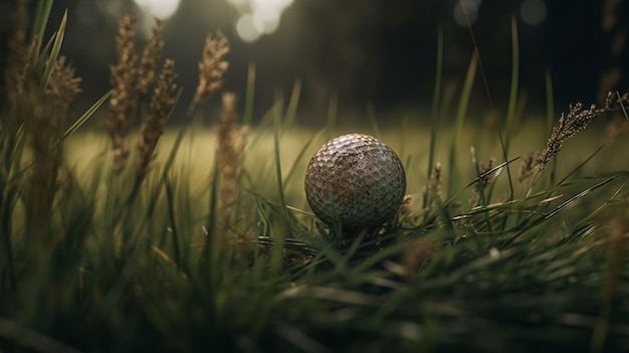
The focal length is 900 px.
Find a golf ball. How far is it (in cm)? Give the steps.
Location: (355, 183)
Endpoints: (304, 185), (405, 180)
Apparent size = √((405 - 304)² + (185 - 180)²) = 101 px
True size ≈ 4.4 cm
Distance = focal length · true size / apparent size = 900 · 4.4 / 101 = 39.2 cm
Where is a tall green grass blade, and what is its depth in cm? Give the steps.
Location: (435, 112)
Endpoints: (425, 206), (441, 25)
Apparent size = √((441 - 425)² + (206 - 25)²) = 182 px
True size ≈ 8.5 cm
Distance = focal length · true size / apparent size = 900 · 8.5 / 182 = 42.0 cm
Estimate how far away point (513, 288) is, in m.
0.305
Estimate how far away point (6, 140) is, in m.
0.348
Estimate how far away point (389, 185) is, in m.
0.394
